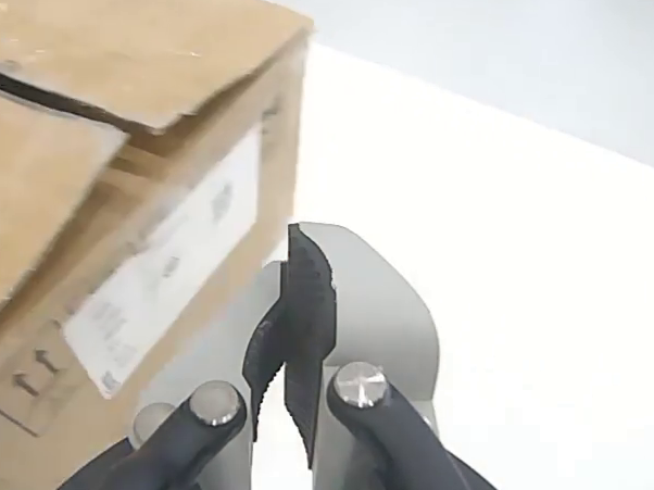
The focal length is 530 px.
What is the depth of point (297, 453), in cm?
30.6
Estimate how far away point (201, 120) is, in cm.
21.1
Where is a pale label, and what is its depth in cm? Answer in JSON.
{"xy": [164, 267], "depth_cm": 22.9}
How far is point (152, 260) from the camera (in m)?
0.22
